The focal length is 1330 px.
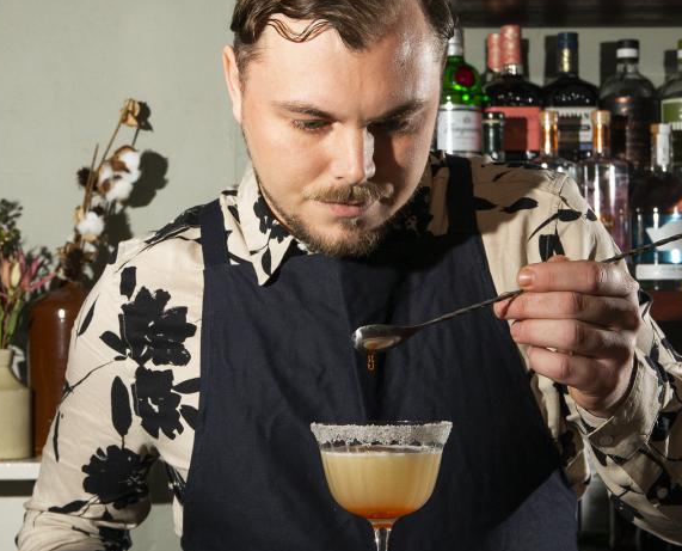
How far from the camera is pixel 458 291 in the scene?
1.37 m

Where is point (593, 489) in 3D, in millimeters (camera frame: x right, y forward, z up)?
(424, 2240, -359)

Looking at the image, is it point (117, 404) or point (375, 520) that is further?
point (117, 404)

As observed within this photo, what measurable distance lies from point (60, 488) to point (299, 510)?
26 cm

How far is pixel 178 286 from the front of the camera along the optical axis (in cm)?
142

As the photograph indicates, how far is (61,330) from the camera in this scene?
2.05m

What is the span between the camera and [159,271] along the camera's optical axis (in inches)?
56.3

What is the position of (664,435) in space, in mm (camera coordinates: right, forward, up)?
(293, 1204, -145)

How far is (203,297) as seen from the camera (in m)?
1.40

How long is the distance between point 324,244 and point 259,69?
175 mm

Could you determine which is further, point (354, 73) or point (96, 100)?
point (96, 100)

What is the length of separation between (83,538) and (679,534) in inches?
23.3

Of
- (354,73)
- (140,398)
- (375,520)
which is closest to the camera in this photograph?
(375,520)

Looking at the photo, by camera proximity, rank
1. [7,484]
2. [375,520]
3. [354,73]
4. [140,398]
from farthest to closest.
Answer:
1. [7,484]
2. [140,398]
3. [354,73]
4. [375,520]

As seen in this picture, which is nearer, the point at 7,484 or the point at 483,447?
the point at 483,447

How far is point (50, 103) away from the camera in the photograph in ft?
7.31

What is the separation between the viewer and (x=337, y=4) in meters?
1.18

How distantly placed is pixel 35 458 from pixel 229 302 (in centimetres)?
79

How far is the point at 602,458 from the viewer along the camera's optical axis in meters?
1.24

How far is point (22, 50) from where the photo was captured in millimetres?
2227

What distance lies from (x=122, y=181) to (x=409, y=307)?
869mm

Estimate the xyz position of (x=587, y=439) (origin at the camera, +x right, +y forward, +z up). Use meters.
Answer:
(0.22, 1.21, -0.15)

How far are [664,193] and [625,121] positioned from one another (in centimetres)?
13
